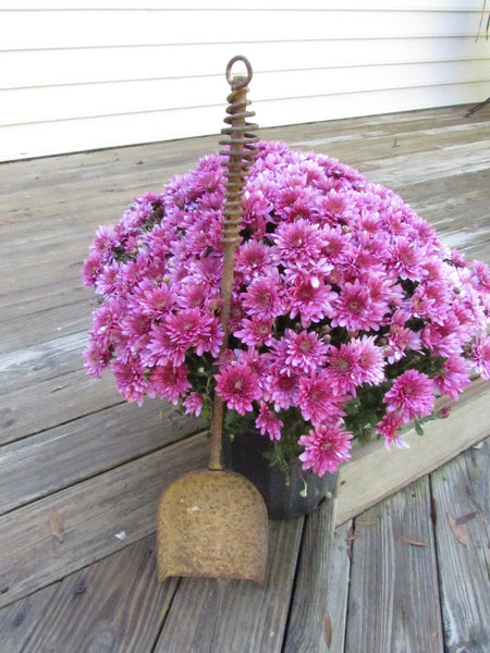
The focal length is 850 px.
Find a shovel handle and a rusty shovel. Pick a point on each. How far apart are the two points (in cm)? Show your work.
Shovel handle: pixel (231, 217), depth ≈ 85.7 cm
Rusty shovel: pixel (215, 492), depth ≈ 98.2 cm
Difference in the image plane ≈ 30.4 cm
Depth difference = 98.2 − 85.7 = 12.5 cm
Total distance = √(difference in the image plane² + depth difference²) = √(30.4² + 12.5²) = 32.9 cm
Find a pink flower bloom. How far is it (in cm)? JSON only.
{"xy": [357, 308], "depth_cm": 86.2}
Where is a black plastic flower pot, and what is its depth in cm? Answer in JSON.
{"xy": [276, 478], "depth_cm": 102.1}
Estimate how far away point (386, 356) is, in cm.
86.5
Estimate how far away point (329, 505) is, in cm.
108.9
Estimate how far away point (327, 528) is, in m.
1.063
